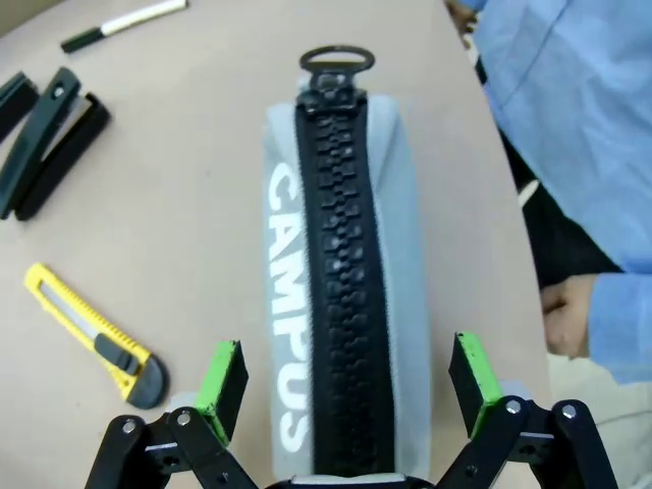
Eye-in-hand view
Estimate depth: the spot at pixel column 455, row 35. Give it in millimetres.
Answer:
It's roughly 266 millimetres from the lens.
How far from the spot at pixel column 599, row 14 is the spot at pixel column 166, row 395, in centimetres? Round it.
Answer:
Somewhere around 38 centimetres.
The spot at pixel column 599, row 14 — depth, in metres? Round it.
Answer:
The depth is 0.16 metres.
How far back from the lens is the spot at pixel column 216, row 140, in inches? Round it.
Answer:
Estimated at 10 inches.
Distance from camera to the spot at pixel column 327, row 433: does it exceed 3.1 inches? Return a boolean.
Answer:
True
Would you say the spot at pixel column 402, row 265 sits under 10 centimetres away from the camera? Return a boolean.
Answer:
False
